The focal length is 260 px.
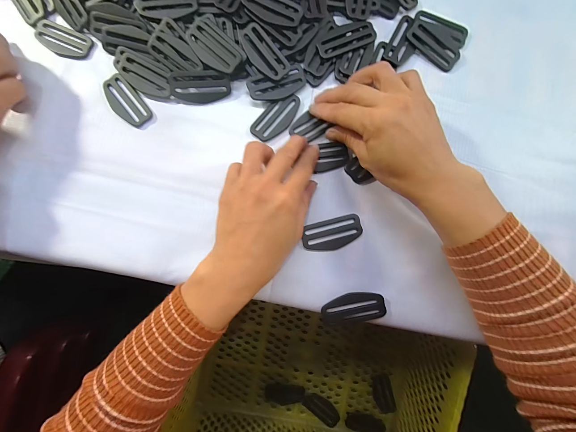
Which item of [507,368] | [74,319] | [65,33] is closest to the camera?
[507,368]

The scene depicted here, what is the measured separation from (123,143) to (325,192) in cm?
21.0

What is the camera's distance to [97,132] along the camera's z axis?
0.862ft

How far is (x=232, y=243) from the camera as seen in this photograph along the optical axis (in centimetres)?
19.8

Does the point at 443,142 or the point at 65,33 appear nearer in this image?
the point at 443,142

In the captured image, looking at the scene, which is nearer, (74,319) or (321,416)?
(321,416)

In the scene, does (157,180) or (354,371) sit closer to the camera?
(157,180)

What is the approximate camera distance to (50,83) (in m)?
0.270

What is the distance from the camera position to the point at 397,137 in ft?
0.631

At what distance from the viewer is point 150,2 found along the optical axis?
262 millimetres

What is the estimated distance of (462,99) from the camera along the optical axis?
27.2 cm

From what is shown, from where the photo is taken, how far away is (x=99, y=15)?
26.5 centimetres

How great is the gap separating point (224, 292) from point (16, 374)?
1.378 ft

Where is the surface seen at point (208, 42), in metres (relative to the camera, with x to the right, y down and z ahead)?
(-0.079, -0.171, 0.254)

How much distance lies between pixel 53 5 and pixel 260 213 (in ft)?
1.069

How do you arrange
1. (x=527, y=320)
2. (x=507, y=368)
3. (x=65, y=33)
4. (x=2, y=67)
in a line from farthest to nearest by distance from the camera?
(x=65, y=33)
(x=2, y=67)
(x=507, y=368)
(x=527, y=320)

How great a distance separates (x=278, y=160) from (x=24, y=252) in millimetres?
263

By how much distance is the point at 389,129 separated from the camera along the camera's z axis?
193 mm

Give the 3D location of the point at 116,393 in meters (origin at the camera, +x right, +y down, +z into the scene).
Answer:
(-0.127, 0.131, 0.190)

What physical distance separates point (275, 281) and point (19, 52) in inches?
14.13

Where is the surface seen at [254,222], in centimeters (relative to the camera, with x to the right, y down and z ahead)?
(-2.5, 0.5, 19.3)

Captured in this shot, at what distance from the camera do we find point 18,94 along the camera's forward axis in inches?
9.77

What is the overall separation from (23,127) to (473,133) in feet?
1.513
